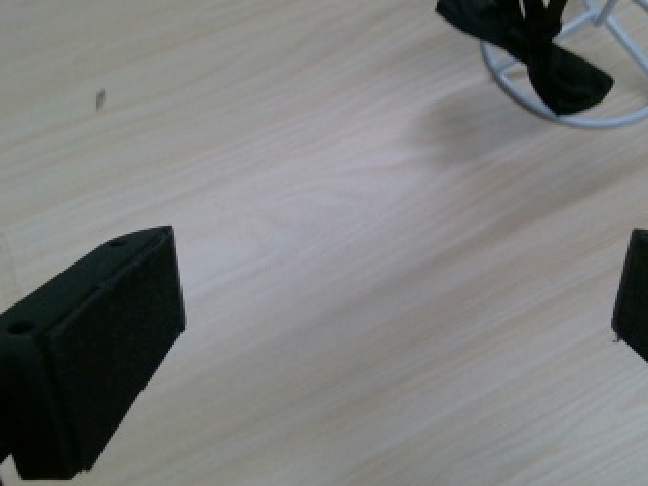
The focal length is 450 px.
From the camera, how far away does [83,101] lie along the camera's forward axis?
1.031 ft

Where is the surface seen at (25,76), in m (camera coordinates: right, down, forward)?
(-0.204, -0.114, 0.325)

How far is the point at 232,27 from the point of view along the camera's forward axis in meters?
0.325

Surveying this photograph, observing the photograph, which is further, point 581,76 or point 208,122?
point 208,122

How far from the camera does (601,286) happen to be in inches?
9.46

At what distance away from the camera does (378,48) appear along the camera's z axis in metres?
0.308

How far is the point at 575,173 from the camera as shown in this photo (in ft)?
0.867

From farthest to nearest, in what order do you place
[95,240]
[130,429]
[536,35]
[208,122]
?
[208,122] > [95,240] > [130,429] > [536,35]

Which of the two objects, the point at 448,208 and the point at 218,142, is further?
the point at 218,142

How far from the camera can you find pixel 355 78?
0.988 ft

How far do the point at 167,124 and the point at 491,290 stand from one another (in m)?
0.230

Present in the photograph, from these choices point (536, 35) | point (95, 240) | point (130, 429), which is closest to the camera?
point (536, 35)

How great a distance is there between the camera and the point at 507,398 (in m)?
0.226

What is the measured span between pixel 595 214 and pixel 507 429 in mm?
138

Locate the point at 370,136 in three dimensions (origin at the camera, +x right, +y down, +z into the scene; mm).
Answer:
(30, -69, 285)

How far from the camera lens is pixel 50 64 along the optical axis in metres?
0.327

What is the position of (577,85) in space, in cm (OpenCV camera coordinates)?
(13.2, -8.3, 22.0)

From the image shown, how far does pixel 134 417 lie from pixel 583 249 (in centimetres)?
26.5

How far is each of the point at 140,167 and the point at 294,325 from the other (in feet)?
0.469

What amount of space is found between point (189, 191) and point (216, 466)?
157 mm

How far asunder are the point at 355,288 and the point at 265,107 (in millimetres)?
137

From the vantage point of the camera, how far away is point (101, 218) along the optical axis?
0.283m

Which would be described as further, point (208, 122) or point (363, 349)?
point (208, 122)
